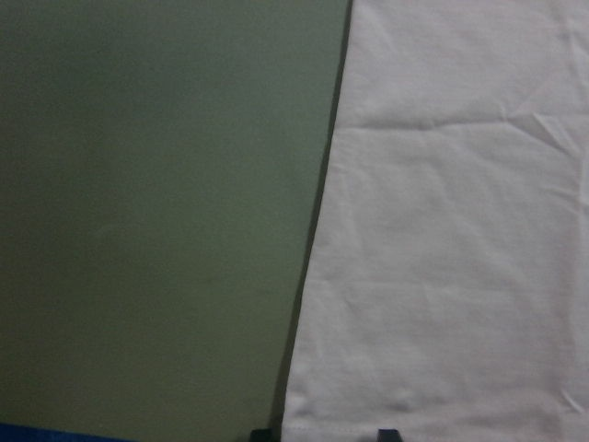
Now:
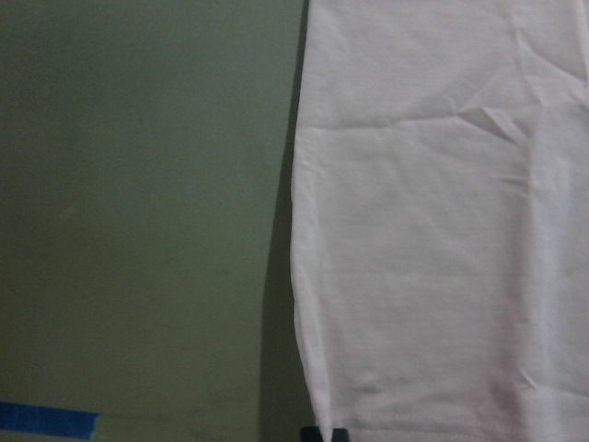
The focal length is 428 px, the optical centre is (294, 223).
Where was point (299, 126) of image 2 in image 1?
[339, 129]
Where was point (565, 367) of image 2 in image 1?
out of view
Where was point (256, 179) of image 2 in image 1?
[293, 183]
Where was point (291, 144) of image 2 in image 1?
[330, 147]
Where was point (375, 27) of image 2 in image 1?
[421, 26]
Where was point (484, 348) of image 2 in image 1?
[527, 368]
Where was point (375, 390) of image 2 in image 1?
[411, 408]
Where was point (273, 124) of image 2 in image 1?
[313, 127]
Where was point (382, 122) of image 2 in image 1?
[426, 127]
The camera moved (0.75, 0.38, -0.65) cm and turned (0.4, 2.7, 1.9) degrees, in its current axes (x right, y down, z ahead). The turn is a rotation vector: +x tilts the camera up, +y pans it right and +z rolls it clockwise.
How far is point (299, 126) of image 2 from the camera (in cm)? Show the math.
In image 1: (339, 129)
Lens distortion: small
Corrected for the turn = (339, 129) rotated by (-0.4, -2.7, -1.9) degrees = (316, 131)
Shift in x = 316 − 299 = 17 px
Pixels from centre = 316 − 294 = 22 px
Depth = (focal length × move right − pixels from centre × move ahead) ÷ shift = (428 × 0.75 − 22 × (-0.65)) ÷ 17 = (321 − (-14.3)) ÷ 17 = 335.3 ÷ 17 = 19.7 cm
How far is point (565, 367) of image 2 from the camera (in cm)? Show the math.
In image 1: out of view, so can't triangulate
Depth ≈ 19.8 cm
